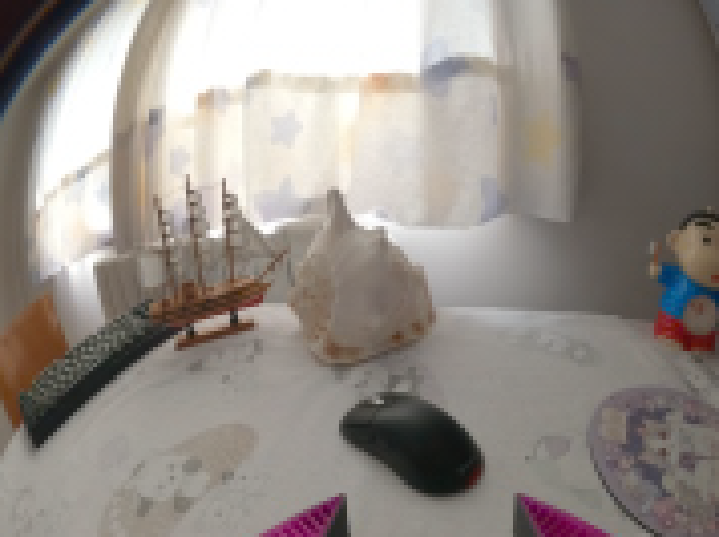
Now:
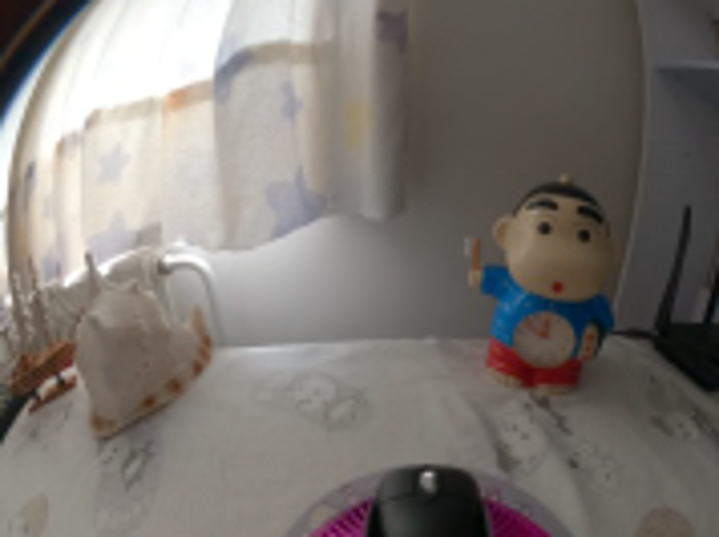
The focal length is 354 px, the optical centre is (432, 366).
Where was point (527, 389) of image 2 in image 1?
[686, 351]
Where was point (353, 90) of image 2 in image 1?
[538, 113]
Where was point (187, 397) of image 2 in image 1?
[432, 338]
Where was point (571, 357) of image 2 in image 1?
[714, 329]
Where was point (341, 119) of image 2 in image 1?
[524, 134]
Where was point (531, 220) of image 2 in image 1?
[696, 233]
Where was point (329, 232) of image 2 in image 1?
[507, 226]
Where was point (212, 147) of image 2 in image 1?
[421, 133]
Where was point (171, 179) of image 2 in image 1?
[371, 154]
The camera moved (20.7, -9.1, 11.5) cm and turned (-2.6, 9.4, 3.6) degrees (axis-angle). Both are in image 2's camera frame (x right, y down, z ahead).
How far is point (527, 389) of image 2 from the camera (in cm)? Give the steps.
Match in image 1: (686, 351)
Lens distortion: too large to triangulate
Estimated depth: about 38.1 cm
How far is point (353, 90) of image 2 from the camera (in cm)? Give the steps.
Match in image 1: (538, 113)
Lens distortion: too large to triangulate
Estimated depth: about 40.8 cm
